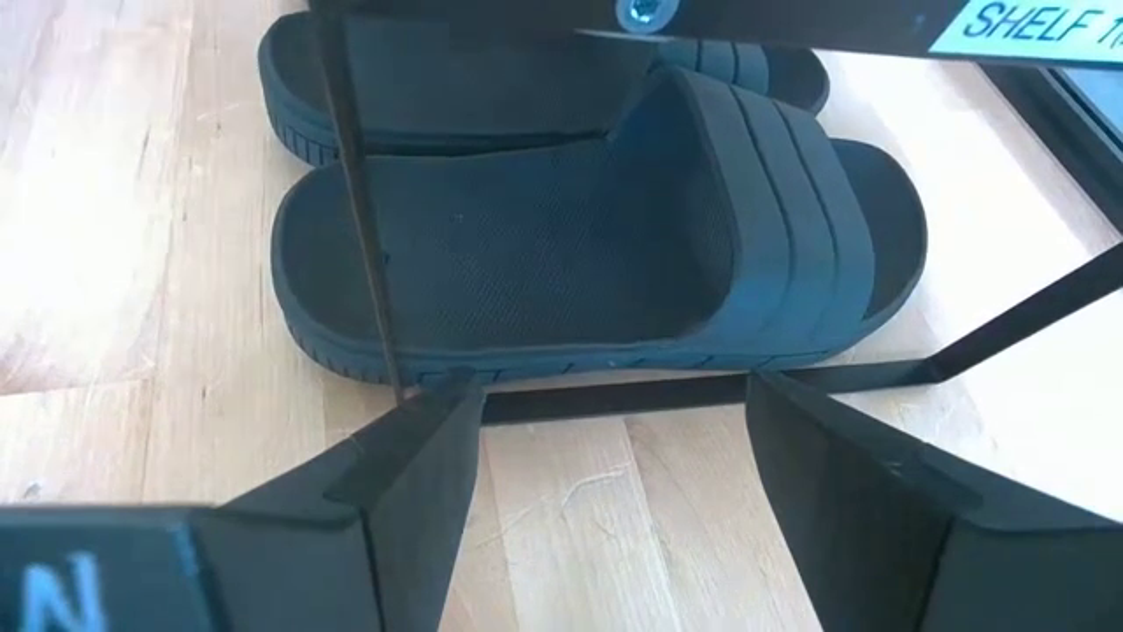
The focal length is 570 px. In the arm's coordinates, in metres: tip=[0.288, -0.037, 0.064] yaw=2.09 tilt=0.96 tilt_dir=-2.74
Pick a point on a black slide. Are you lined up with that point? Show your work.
Black slide: pixel (597, 248)
Going straight down, the gripper lands at: (551, 520)
Offset right in the picture ≈ 0.011 m
Offset up in the picture ≈ 0.087 m
Picture right, in the arm's axes = (cos(yaw), sin(yaw)) = (cos(2.09), sin(2.09)) = (-0.496, 0.868)
Picture up, in the arm's axes = (-sin(yaw), cos(yaw)) = (-0.868, -0.496)
Move = offset right * picture right + offset up * picture up = 0.011 * (-0.496, 0.868) + 0.087 * (-0.868, -0.496) = (-0.081, -0.034) m
Goal = tip + move = (0.288, -0.037) + (-0.081, -0.034) = (0.207, -0.071) m
Length of the move = sqrt((-0.081)^2 + (-0.034)^2) = 0.088 m
Lined up (within 0.02 m)? 0.088 >= 0.02, so no
